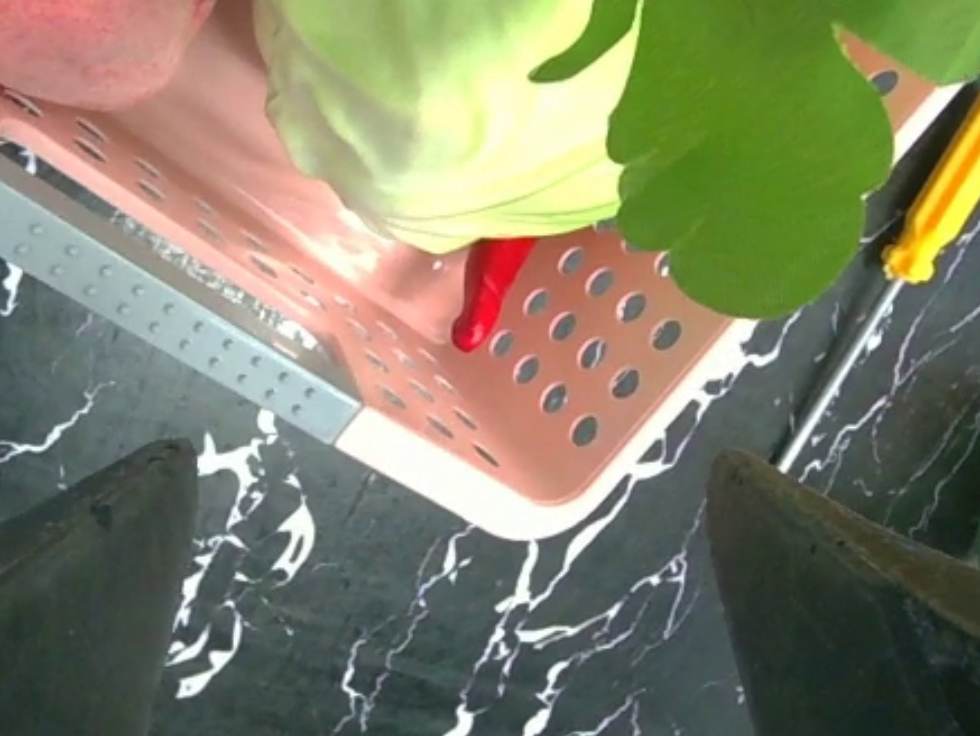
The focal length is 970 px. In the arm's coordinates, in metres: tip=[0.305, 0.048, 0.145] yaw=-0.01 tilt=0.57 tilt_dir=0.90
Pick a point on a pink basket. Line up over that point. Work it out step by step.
Pink basket: pixel (303, 308)
Going straight down, the gripper lands at: (296, 252)
Gap right in the image ≈ -0.005 m
Gap up in the image ≈ -0.004 m
Image right, in the arm's axes = (cos(yaw), sin(yaw)) = (cos(-0.01), sin(-0.01)) = (1.000, -0.010)
Image up, in the arm's axes = (-sin(yaw), cos(yaw)) = (0.010, 1.000)
Move = gap right × image right + gap up × image up = -0.005 × (1.000, -0.010) + (-0.004) × (0.010, 1.000) = (-0.005, -0.004) m
Goal = tip + move = (0.305, 0.048) + (-0.005, -0.004) = (0.300, 0.044) m
Distance to move = √((-0.005)² + (-0.004)²) = 0.006 m
Lined up to begin with (within 0.02 m)? 0.006 < 0.02, so yes
